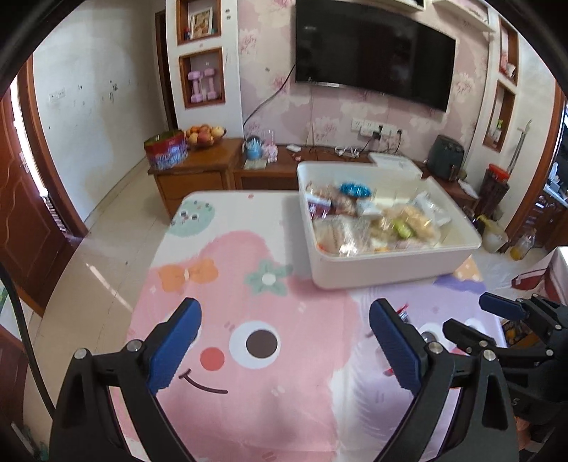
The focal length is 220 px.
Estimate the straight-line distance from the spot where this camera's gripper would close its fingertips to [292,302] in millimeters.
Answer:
185

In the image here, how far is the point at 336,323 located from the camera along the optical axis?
0.282 meters

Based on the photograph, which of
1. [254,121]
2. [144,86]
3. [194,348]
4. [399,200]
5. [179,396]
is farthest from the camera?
[144,86]

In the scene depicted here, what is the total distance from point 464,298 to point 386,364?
0.212 meters

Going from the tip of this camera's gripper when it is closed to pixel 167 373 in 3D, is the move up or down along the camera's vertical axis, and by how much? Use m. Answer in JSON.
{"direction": "down", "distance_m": 0.018}

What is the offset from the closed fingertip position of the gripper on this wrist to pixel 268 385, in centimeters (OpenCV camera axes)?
(-1.7, 14.1, 9.4)

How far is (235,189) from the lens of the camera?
1.242 meters

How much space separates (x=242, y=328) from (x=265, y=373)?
7.1 cm

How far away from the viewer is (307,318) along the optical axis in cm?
28.9

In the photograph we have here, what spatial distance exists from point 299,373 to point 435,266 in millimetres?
266

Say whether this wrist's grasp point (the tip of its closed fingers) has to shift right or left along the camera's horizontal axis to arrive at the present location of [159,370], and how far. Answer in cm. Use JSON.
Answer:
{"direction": "left", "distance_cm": 4.6}

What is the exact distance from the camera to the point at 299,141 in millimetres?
1425

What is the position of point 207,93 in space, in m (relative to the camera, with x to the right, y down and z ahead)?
(-0.487, -0.952, 1.124)

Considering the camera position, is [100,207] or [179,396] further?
[100,207]

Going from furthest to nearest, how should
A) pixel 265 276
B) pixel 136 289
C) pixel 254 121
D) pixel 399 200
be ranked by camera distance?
1. pixel 254 121
2. pixel 136 289
3. pixel 399 200
4. pixel 265 276

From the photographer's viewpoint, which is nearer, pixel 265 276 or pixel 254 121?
pixel 265 276

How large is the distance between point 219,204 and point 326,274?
0.984 feet

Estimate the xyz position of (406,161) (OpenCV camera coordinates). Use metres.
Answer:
(0.848, -0.545, 1.260)

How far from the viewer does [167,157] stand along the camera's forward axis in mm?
961

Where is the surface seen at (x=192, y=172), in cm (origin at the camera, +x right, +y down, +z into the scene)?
(-47.7, -36.1, 104.3)

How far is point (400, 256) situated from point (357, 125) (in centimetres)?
136.1

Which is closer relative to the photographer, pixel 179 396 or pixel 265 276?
pixel 179 396

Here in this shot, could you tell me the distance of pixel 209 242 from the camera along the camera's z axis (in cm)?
38.8

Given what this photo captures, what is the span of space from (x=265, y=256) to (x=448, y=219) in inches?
14.78

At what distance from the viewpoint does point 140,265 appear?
3.852 ft

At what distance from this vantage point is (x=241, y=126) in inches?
49.46

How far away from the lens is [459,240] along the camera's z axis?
1.063 feet
